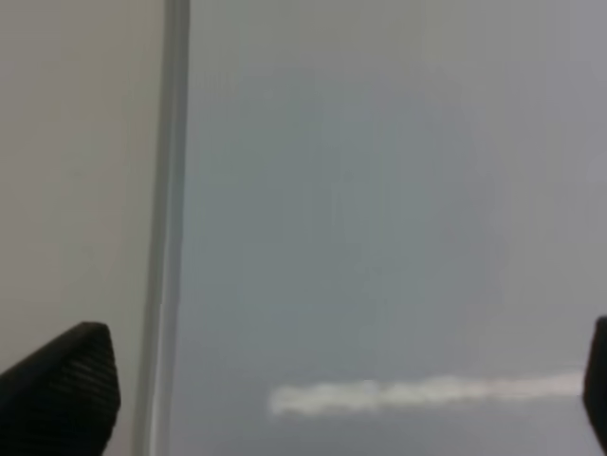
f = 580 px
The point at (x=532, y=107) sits 47.2 cm from the camera.
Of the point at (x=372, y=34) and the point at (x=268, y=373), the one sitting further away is the point at (x=372, y=34).
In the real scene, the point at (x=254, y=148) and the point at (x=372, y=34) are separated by 14.3 cm, point to point.
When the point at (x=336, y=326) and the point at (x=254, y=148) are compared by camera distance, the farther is the point at (x=254, y=148).
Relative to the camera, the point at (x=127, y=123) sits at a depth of 48.2 cm.
